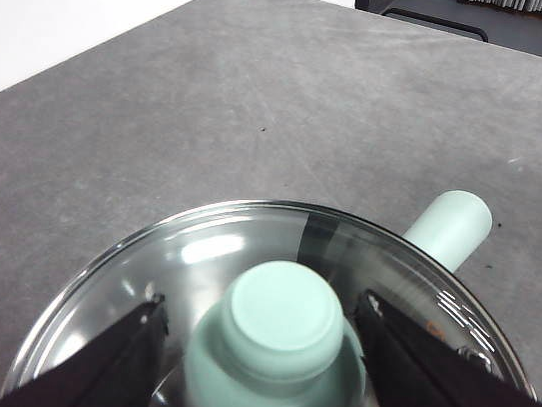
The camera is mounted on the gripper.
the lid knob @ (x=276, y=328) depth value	105 mm
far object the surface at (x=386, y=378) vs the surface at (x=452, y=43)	the surface at (x=452, y=43)
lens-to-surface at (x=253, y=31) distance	665 mm
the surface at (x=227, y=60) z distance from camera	597 mm
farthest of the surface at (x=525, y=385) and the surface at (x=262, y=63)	the surface at (x=262, y=63)
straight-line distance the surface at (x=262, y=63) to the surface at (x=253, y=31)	98 mm
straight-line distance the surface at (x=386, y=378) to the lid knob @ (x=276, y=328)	26 mm
